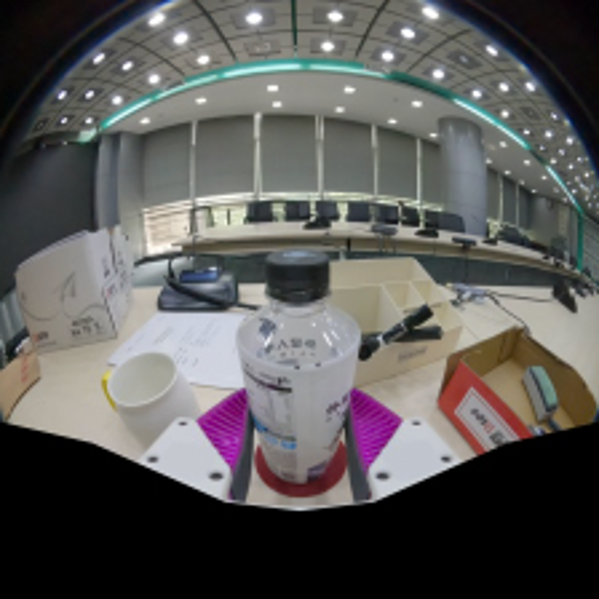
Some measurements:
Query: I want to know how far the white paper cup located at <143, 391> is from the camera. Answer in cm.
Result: 20.0 cm
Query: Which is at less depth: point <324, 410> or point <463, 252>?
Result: point <324, 410>
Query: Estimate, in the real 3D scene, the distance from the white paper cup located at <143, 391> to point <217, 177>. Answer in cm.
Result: 515.9 cm
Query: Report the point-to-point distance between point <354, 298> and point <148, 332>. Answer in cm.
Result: 39.6 cm
